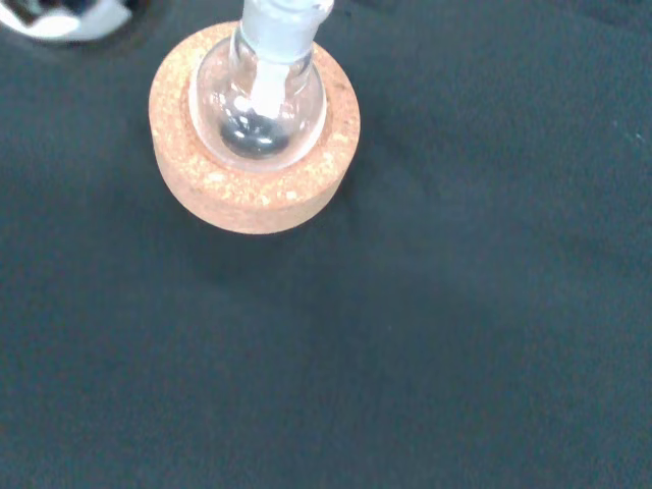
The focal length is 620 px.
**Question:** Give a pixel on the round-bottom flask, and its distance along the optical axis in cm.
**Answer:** (261, 101), 20.9 centimeters

